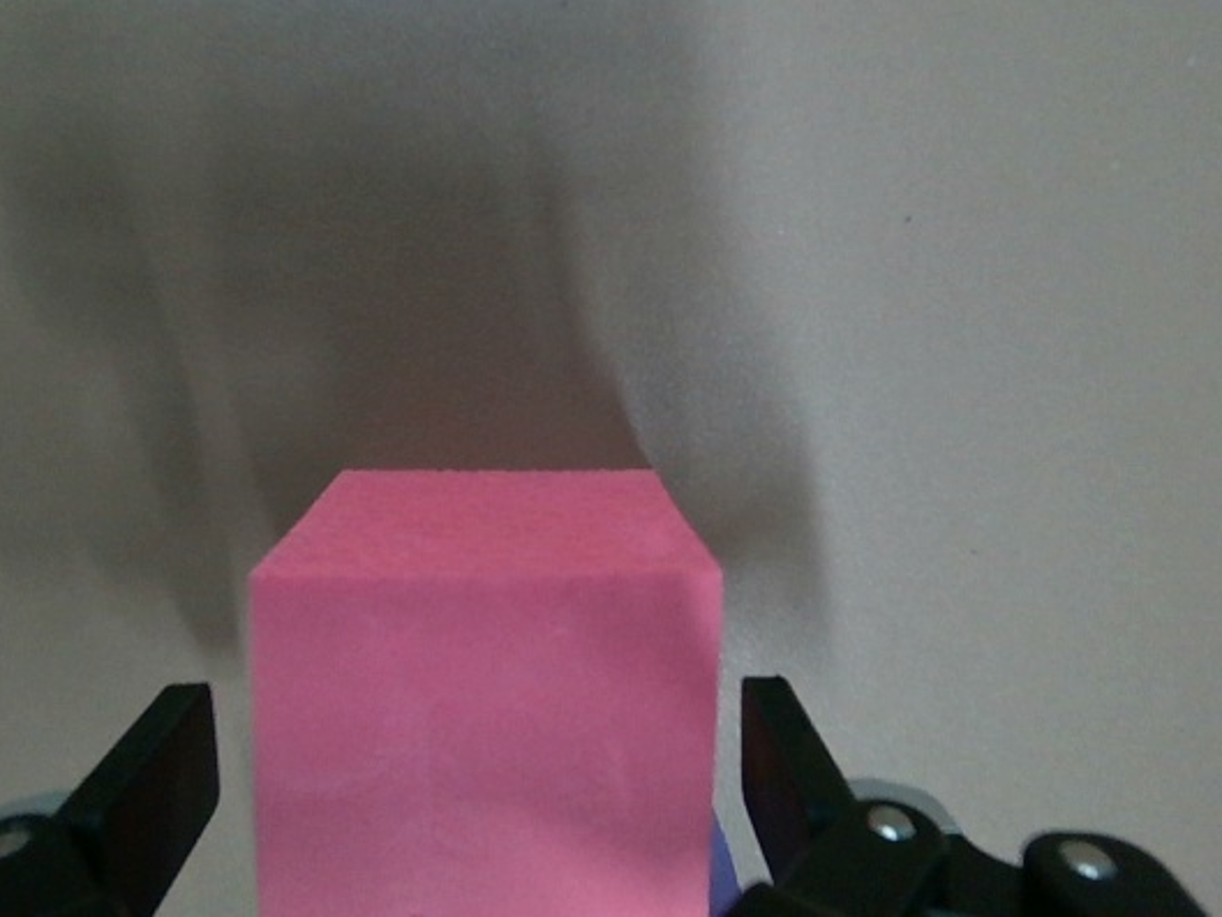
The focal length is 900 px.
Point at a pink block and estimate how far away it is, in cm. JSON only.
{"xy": [483, 650], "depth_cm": 10.5}
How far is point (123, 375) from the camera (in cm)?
16.3
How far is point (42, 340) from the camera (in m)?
0.162
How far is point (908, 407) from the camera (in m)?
0.168
